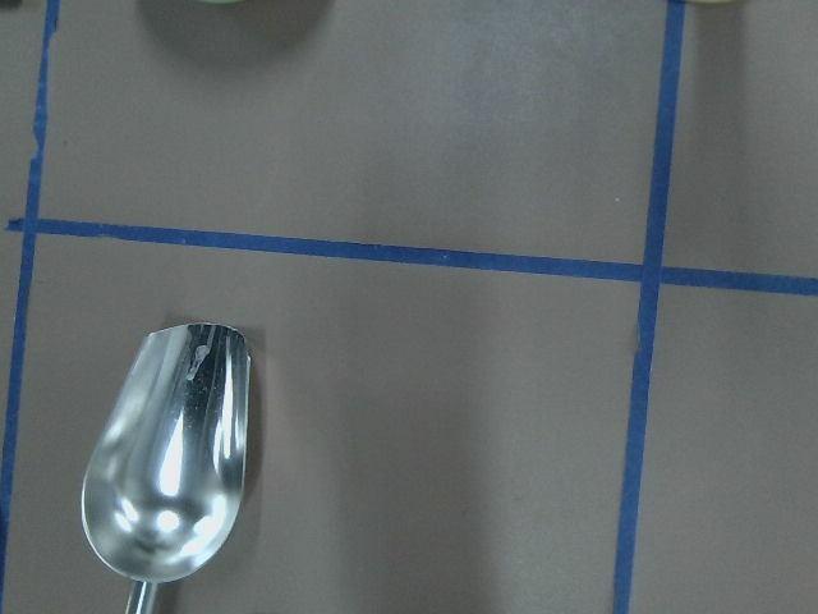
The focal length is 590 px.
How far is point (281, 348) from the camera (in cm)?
37.2
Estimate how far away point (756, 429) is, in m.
0.330
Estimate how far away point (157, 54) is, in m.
0.386
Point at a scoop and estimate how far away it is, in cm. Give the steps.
Pixel: (162, 485)
Edges: (157, 586), (172, 327)
Span in the image = √((172 − 157)² + (586 − 327)²) = 259 px
Physical span ≈ 15.1 cm
Depth = focal length × physical span / span in the image = 590 × 15.1 / 259 = 34.4 cm
